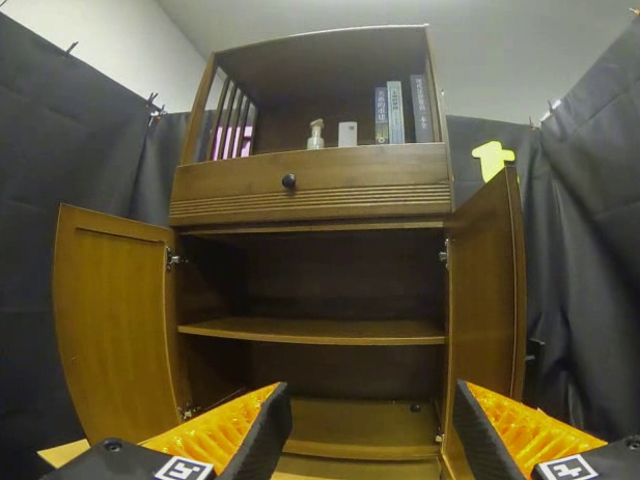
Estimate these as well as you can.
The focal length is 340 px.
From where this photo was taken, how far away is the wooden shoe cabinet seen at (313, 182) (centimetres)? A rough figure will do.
I'd say 61cm.
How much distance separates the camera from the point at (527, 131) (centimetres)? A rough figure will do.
140cm.
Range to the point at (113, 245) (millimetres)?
511mm or so.
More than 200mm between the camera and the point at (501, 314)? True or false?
true
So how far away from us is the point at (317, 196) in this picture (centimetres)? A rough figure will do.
Around 60cm.
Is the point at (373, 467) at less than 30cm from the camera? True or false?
false
